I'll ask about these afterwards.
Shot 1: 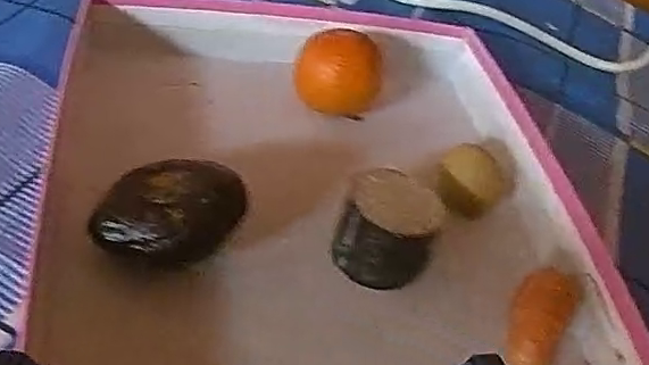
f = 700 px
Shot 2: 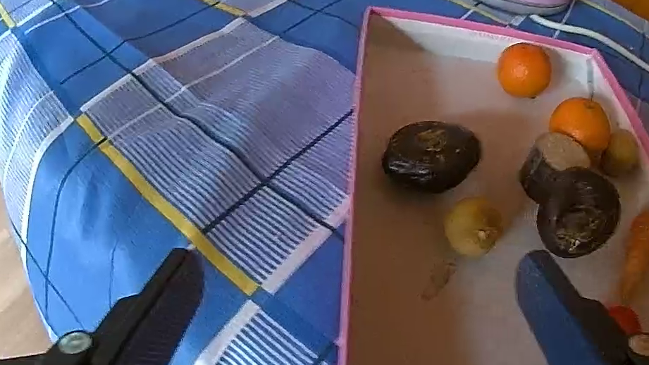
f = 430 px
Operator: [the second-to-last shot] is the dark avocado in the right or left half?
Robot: left
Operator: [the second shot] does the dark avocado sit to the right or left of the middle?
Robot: right
